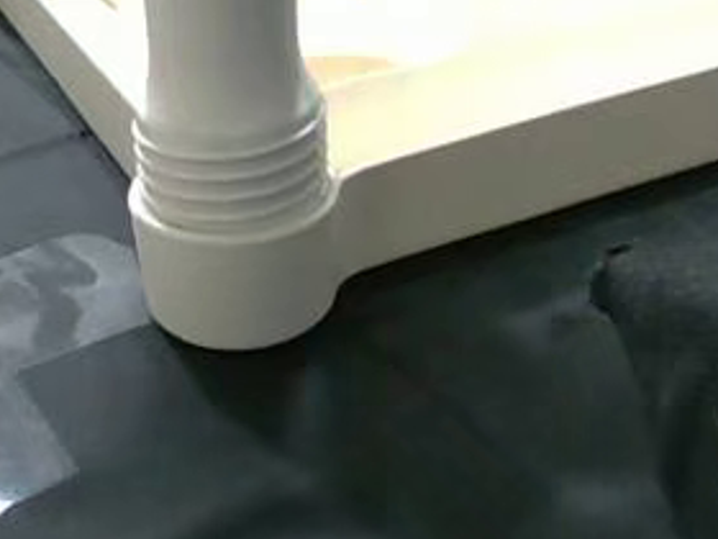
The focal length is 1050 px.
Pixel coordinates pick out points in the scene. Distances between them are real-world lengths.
The point at [557, 345] lies at a distance from the point at [452, 306] of about 0.029 m.
The point at [457, 175] lies at a distance from the point at [185, 424] of about 0.099 m.
The point at [162, 514] lies at a distance from the point at [344, 183] of about 0.094 m.
The camera sees the point at [557, 345] at a depth of 0.271 m.
